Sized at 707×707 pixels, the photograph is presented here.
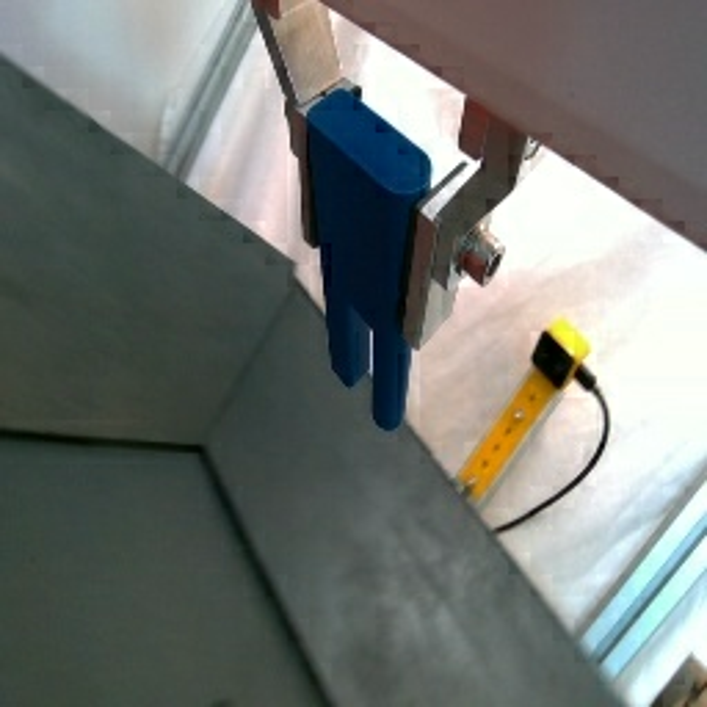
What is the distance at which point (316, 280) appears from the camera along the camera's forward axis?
67.5 centimetres

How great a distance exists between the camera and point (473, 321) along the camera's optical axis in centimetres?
56.4

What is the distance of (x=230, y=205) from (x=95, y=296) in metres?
0.497

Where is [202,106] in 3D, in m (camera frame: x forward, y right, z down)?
(0.870, -0.288, -0.380)

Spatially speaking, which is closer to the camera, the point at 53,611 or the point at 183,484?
the point at 53,611

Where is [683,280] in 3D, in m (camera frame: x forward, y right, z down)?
(0.473, 0.374, -0.063)

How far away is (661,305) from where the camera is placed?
479 mm

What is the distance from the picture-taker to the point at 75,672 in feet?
0.816

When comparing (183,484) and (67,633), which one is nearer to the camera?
(67,633)

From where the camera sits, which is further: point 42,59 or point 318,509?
point 42,59

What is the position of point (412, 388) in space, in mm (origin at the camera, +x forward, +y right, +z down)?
(589, 92, 32)

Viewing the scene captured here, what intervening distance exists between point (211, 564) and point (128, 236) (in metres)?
0.236

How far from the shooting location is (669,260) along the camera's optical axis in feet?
1.577

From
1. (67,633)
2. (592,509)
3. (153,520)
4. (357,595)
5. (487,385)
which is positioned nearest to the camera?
(67,633)

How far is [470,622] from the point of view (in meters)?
0.395

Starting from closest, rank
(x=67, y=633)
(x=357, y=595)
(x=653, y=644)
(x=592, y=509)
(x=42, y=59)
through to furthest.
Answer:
(x=67, y=633)
(x=357, y=595)
(x=653, y=644)
(x=592, y=509)
(x=42, y=59)

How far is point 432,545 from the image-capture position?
0.429m

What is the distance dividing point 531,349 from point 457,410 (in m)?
0.107

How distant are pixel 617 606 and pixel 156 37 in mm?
1015

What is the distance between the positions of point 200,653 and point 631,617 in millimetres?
410

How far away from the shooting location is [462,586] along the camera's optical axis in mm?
411

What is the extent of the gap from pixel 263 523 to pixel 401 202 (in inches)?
14.37

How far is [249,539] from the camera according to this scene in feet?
1.369
